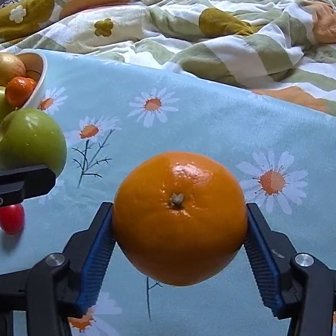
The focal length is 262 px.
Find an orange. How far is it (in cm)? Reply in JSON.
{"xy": [178, 217], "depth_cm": 8.8}
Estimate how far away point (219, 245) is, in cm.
8.8
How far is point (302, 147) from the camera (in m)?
0.220
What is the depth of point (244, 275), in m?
0.168
